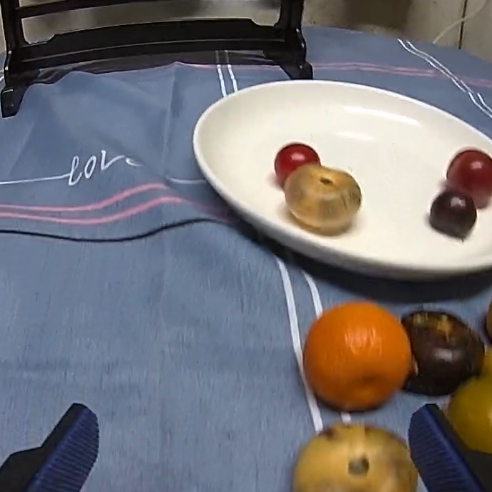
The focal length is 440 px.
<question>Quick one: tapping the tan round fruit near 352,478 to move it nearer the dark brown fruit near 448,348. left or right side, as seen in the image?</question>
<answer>left</answer>
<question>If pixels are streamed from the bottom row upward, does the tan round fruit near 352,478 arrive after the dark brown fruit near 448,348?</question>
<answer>no</answer>
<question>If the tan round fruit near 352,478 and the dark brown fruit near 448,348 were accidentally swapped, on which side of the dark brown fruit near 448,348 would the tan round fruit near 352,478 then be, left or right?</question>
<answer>right</answer>
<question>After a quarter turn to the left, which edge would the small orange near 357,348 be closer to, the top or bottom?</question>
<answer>top</answer>
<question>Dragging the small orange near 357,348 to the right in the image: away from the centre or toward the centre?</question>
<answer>away from the centre</answer>
